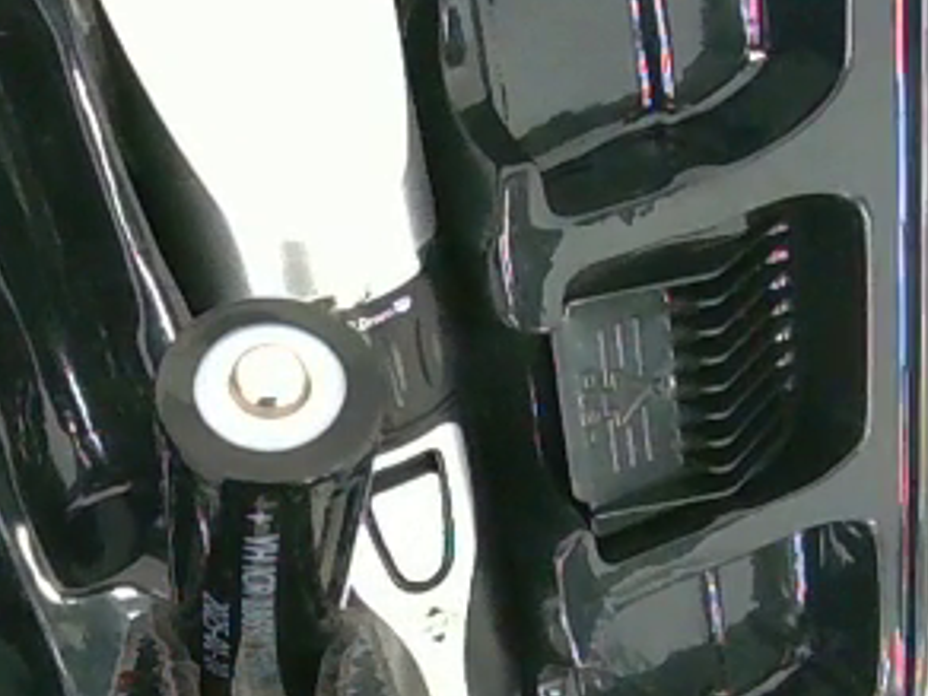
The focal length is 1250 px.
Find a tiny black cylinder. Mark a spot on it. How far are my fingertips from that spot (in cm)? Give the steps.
Where the fingertips would meet: at (272, 640), depth ≈ 14.9 cm
Tiny black cylinder: at (262, 519), depth ≈ 10.5 cm
Forward = object depth - fingertip depth = 10.5 - 14.9 = -4.4 cm
Right of the fingertips ≈ 0.0 cm
Down from the fingertips ≈ -1.6 cm
Total distance = √(forward² + right² + down²) = √((-4.4)² + 0.0² + (-1.6)²) = 4.7 cm
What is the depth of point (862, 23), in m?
0.175
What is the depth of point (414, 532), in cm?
18.7
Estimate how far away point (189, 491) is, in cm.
10.4
